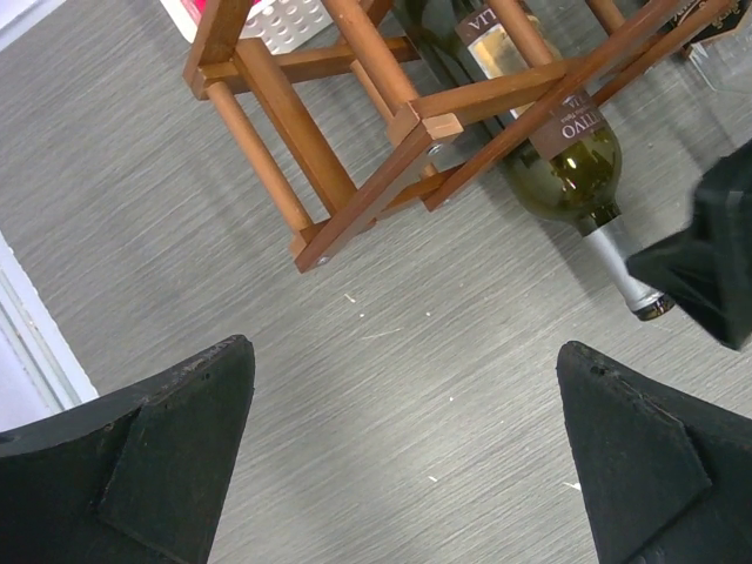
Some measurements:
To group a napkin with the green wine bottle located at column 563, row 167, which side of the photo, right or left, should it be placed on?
right
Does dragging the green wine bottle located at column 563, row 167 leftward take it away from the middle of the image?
no
